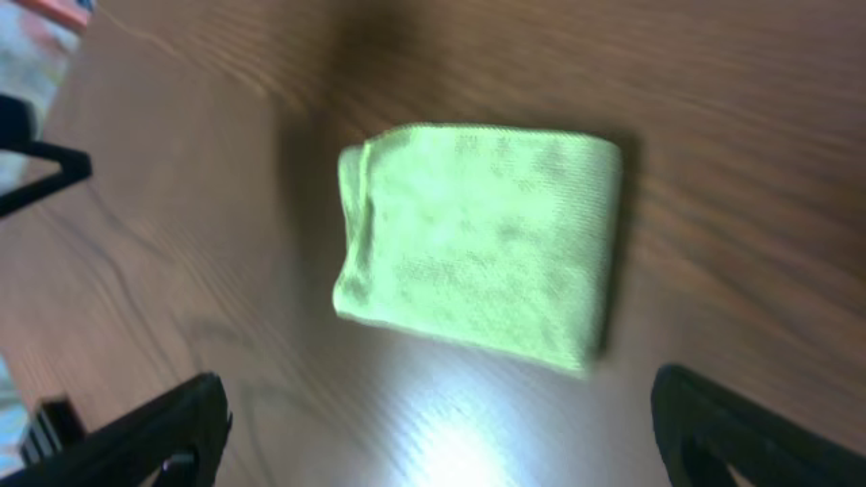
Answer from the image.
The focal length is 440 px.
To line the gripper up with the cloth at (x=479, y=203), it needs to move 1.0 inches to the right.
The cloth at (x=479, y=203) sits 8.8 inches from the camera.
